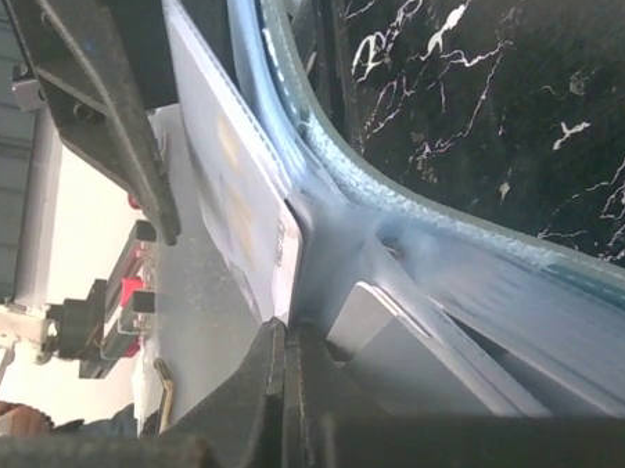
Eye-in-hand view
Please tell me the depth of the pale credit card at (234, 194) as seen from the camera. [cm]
15 cm

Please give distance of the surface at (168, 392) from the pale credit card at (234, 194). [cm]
56 cm

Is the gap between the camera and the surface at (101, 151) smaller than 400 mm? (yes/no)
Yes

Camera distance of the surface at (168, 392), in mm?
660 mm

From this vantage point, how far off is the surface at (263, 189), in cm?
13 cm

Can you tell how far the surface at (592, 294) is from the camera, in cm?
12 cm

